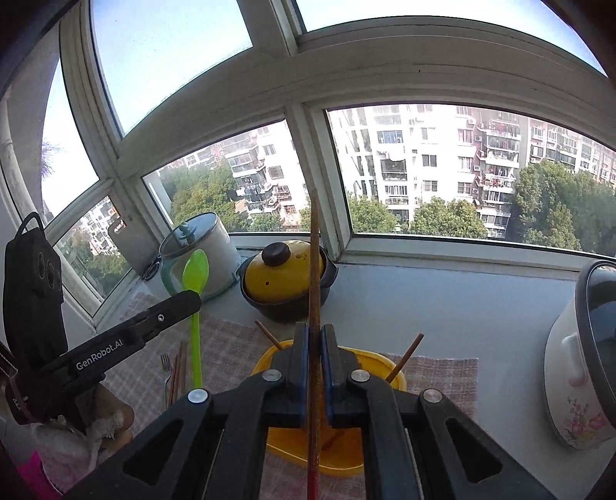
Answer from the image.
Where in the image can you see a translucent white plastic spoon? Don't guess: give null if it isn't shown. null
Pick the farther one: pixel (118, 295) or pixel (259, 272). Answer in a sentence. Between pixel (118, 295) and pixel (259, 272), the object deeper in the scene is pixel (118, 295).
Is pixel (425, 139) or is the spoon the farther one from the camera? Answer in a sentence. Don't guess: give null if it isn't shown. Between pixel (425, 139) and the spoon, the greater distance from the camera belongs to pixel (425, 139).
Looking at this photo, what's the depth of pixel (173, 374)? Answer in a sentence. The z-distance from the camera to pixel (173, 374) is 0.386 metres.
